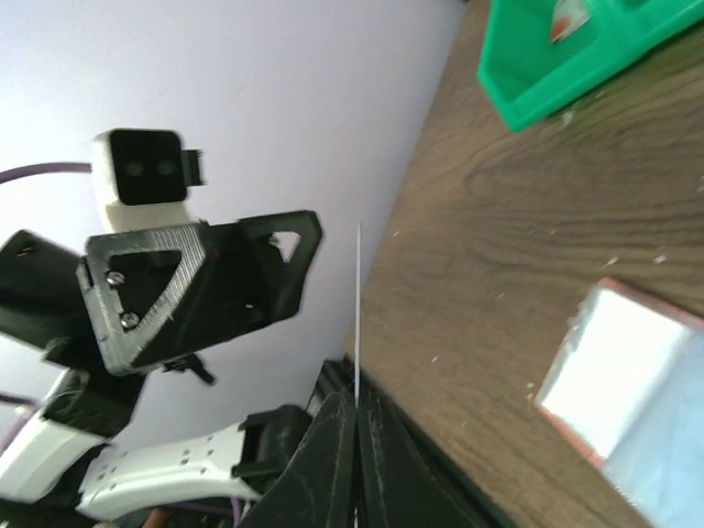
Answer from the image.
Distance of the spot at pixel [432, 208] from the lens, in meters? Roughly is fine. Estimated at 0.59 m.
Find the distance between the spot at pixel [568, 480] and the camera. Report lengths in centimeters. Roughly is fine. Its depth is about 27 cm.
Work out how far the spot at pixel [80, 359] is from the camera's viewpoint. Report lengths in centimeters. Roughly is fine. I'd estimate 29 cm.
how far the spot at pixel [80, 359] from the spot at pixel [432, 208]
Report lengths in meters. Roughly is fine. Best guess: 0.44 m.
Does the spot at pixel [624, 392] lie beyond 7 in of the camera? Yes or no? Yes.
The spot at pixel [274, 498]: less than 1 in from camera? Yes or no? No.
